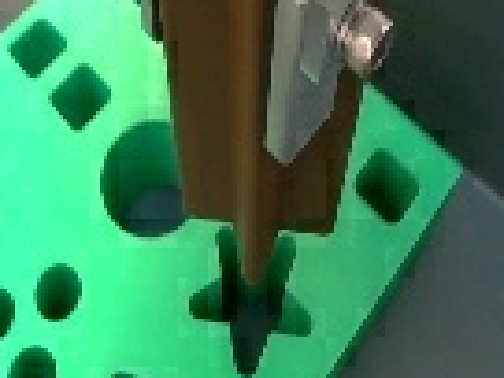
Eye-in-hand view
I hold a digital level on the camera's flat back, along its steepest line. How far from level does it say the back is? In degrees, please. ~31 deg
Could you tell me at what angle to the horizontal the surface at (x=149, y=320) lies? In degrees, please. ~1 deg
